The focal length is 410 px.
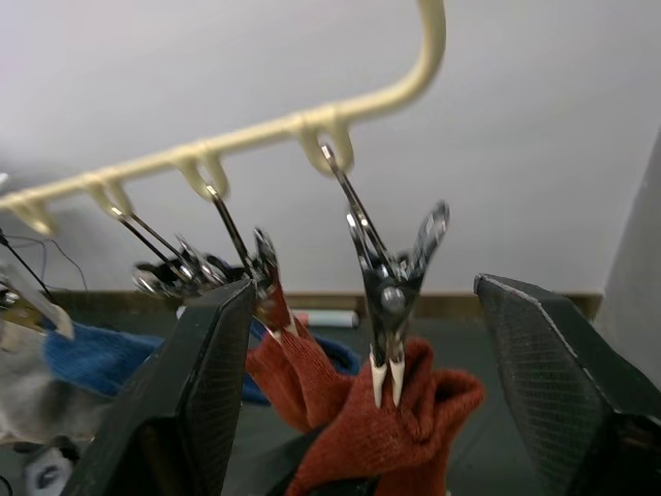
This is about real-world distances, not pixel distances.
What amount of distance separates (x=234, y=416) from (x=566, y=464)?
0.210 ft

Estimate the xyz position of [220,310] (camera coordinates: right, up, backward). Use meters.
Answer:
(-0.022, -0.013, -0.081)

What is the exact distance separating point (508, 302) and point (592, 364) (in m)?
0.027

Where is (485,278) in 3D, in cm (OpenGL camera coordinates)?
(4.1, -0.9, -10.8)

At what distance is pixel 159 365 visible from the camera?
0.221 ft

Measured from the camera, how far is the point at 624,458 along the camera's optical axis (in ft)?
0.201

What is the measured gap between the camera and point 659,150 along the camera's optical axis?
0.724m

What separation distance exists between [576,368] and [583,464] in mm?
16

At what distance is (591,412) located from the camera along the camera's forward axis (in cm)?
6.3

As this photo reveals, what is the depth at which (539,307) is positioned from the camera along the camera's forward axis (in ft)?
0.260

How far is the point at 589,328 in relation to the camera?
0.074 m

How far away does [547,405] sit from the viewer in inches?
2.92

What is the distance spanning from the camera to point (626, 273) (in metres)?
0.865

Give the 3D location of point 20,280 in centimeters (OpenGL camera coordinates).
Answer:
(-17.9, -2.0, -22.9)

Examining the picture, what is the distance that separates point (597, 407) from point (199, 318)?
70mm

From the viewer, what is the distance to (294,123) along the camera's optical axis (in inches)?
7.15
